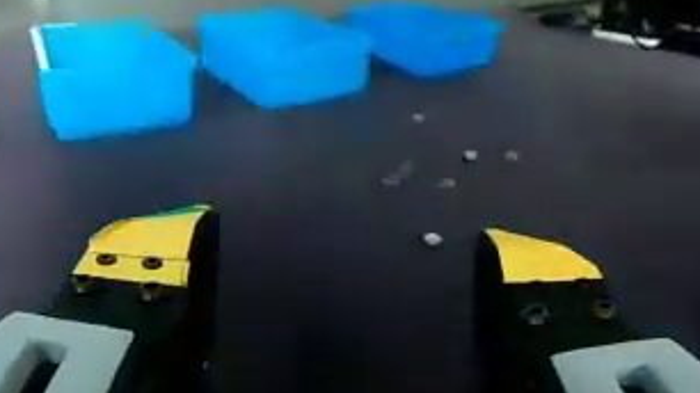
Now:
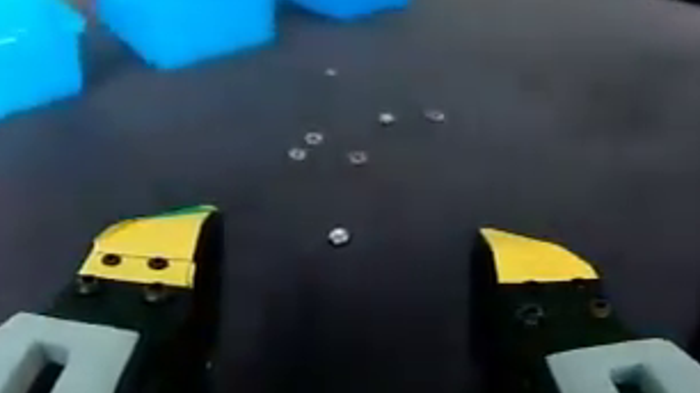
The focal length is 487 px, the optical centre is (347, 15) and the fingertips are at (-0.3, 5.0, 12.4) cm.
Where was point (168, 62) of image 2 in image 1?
[268, 103]
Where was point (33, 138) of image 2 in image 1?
[141, 153]
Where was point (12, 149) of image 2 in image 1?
[120, 161]
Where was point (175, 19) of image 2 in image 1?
[275, 65]
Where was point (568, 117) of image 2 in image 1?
[629, 161]
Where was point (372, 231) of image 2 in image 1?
[459, 241]
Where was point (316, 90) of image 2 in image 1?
[406, 130]
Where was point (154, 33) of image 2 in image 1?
[255, 76]
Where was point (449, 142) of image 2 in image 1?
[523, 179]
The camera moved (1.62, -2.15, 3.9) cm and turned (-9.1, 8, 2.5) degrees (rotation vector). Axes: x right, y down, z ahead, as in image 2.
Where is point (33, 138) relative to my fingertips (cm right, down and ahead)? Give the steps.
Match in image 1: (141, 153)
Lens distortion: too large to triangulate
Depth: about 24.6 cm
Right of the camera: about -19.3 cm
Down from the camera: about 7.5 cm
From the fingertips = (right, down, depth) - fingertips = (-19.3, 7.5, 24.6) - (-0.3, 5.0, 12.4) = (-19.0, 2.5, 12.2) cm
Would closing now pinch that exact spot? no
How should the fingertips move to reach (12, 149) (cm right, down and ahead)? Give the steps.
Match in image 1: (120, 161)
Lens distortion: too large to triangulate
Depth: about 23.0 cm
Right of the camera: about -19.8 cm
Down from the camera: about 7.9 cm
From the fingertips = (right, down, depth) - fingertips = (-19.8, 7.9, 23.0) - (-0.3, 5.0, 12.4) = (-19.5, 2.9, 10.6) cm
Would closing now pinch that exact spot? no
